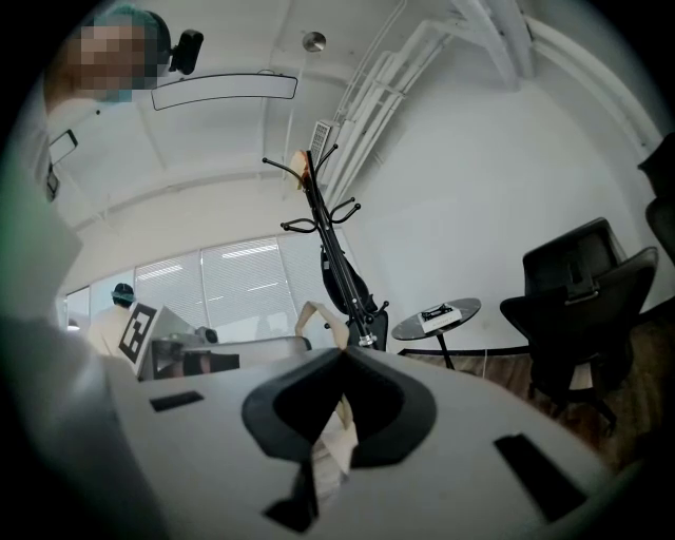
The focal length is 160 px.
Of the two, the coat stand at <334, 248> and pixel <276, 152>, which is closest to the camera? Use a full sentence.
Between the coat stand at <334, 248> and pixel <276, 152>, the one more in the foreground is the coat stand at <334, 248>.
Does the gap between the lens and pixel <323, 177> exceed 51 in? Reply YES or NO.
YES
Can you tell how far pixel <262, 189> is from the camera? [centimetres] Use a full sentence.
The camera sees pixel <262, 189> at a depth of 232.5 cm.
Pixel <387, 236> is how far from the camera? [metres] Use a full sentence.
From the viewpoint of this photo, pixel <387, 236> is 2.221 m away.
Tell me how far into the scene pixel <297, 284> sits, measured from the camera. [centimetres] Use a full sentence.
Looking through the camera, pixel <297, 284> is about 205.4 cm away.
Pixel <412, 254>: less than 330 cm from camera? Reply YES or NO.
YES
